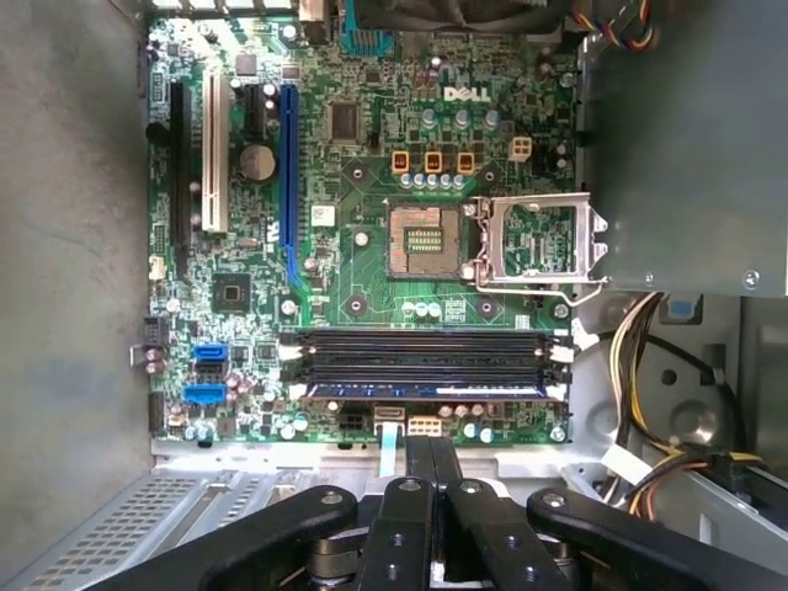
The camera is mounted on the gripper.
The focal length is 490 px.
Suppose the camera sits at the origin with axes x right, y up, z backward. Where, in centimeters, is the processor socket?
(1.8, 3.6, -28.0)
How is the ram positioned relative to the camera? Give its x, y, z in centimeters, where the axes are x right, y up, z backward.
(1.7, -4.9, -27.2)
